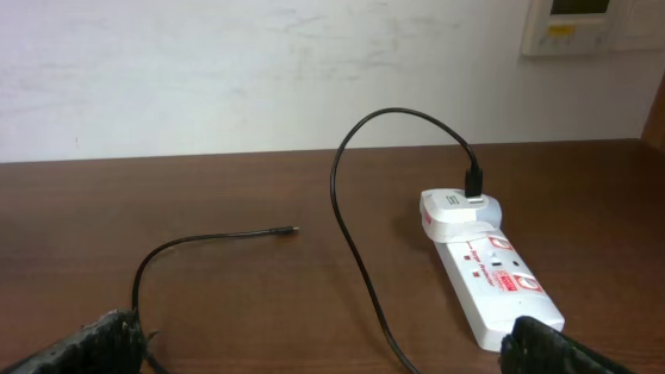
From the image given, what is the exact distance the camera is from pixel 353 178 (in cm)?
54.6

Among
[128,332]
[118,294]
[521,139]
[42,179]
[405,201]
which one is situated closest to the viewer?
[128,332]

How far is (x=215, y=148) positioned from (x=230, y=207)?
0.178 m

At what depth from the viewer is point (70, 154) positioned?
1.986 ft

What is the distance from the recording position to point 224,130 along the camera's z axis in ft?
1.982

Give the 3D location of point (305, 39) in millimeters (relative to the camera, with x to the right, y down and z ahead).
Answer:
(-38, -208, 548)

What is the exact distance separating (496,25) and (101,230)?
58.7cm

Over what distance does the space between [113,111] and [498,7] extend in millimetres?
582

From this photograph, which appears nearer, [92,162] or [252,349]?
[252,349]

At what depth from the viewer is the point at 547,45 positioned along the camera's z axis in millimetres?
568

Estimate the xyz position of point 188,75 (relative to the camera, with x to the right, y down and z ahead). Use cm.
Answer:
(-20.9, -16.2, 56.0)

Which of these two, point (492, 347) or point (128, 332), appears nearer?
point (128, 332)

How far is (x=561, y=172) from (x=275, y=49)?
0.445m

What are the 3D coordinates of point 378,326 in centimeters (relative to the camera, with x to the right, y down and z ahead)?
(3.7, 11.3, 31.2)

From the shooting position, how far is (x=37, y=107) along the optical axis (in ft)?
1.857

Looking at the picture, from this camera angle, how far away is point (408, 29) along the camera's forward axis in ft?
1.809

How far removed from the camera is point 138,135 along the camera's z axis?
598 millimetres

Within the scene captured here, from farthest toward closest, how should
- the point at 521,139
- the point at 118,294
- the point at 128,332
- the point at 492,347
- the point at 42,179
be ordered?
the point at 521,139 → the point at 42,179 → the point at 118,294 → the point at 492,347 → the point at 128,332

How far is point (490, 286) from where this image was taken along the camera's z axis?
0.312 meters

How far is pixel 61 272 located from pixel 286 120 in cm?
35.6

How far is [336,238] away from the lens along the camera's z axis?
418mm

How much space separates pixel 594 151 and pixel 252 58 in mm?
550
